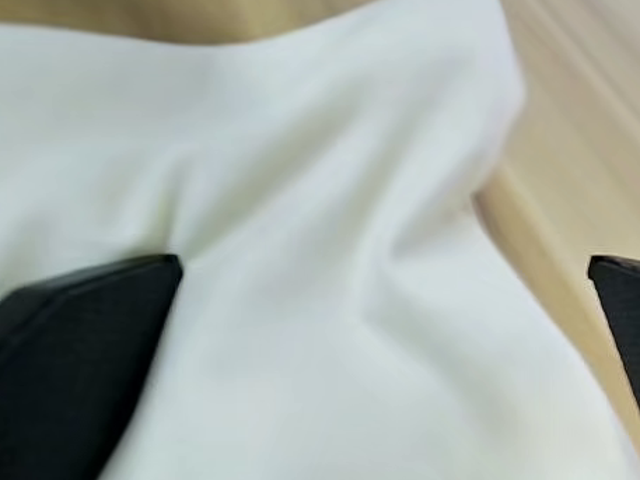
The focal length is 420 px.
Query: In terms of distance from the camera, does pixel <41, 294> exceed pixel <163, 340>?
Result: No
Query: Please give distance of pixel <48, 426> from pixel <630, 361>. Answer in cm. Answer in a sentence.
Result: It comes to 10.2 cm.
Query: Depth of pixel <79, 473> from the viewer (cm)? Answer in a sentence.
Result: It's about 7.1 cm away.
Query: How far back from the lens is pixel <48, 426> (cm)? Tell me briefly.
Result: Close to 6.4 cm.
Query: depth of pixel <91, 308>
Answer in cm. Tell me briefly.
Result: Maybe 7.2 cm.
